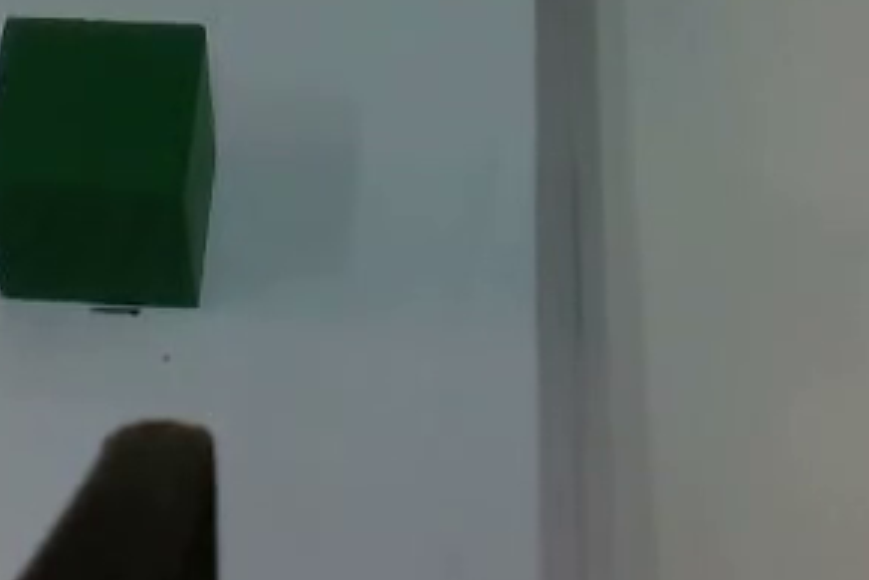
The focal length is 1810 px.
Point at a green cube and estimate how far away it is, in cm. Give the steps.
Location: (94, 156)
Endpoints: (88, 304), (100, 23)
Size in the image = √((100 - 88)² + (304 - 23)²) = 281 px
True size ≈ 6.7 cm
Distance = focal length × true size / size in the image = 1810 × 6.7 / 281 = 43.2 cm
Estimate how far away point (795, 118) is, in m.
0.468
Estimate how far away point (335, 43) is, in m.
0.487
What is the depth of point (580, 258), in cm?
43.8
